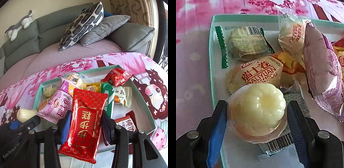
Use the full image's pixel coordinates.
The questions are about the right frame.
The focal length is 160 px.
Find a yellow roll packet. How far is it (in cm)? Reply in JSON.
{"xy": [257, 75], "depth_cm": 15.6}
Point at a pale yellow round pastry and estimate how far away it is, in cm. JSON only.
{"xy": [257, 111], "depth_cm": 9.0}
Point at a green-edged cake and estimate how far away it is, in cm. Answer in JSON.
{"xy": [246, 41], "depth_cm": 20.4}
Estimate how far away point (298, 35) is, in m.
0.20
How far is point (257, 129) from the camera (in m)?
0.10
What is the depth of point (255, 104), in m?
0.09
